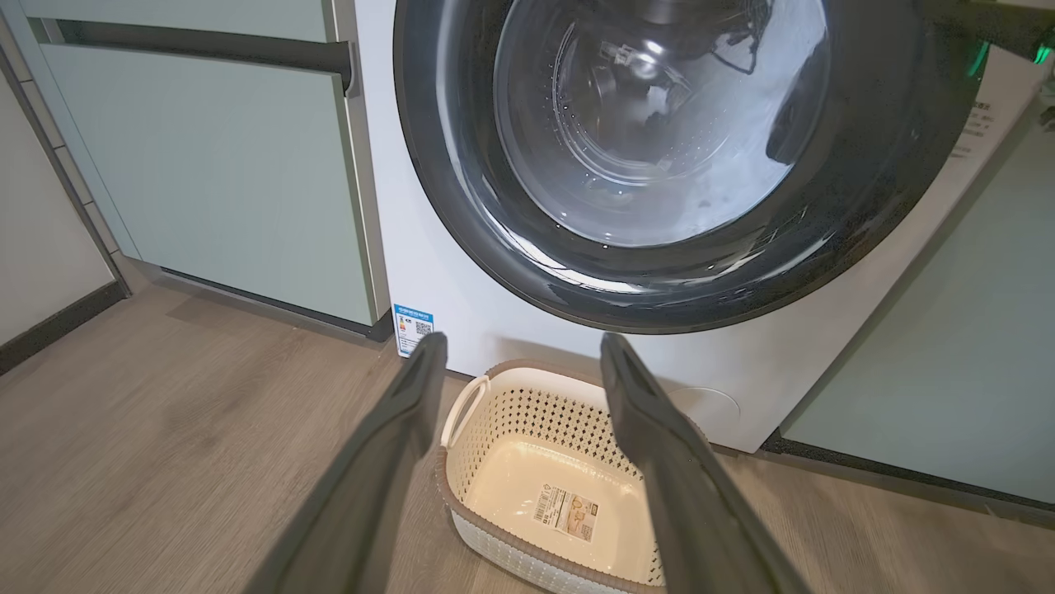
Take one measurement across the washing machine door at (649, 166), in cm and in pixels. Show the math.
Actual size: about 44.5 cm
Endpoints: (415, 166), (941, 166)
Size in the image = 941 - 415 = 526 px
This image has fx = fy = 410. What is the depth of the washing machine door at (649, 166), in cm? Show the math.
Distance from the camera = focal length * actual size / size in the image = 410 * 44.5 / 526 = 34.7 cm
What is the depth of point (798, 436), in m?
0.554
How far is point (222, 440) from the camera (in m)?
0.581
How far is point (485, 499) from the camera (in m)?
0.538
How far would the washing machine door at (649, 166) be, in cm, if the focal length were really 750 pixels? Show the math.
Distance from the camera = focal length * actual size / size in the image = 750 * 44.5 / 526 = 63.5 cm
